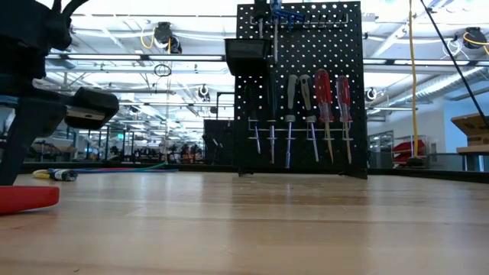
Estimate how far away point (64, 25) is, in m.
0.187
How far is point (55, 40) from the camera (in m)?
0.183
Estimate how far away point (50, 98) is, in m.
0.220
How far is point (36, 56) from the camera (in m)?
0.187
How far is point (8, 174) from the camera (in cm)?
18.1
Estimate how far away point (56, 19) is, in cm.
17.8
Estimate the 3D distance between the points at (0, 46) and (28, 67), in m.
0.027
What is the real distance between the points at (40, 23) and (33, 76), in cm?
5.8
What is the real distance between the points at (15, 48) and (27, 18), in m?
0.026
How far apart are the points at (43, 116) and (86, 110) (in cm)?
4.7
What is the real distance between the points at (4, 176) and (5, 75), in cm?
8.4
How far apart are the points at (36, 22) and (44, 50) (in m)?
0.017
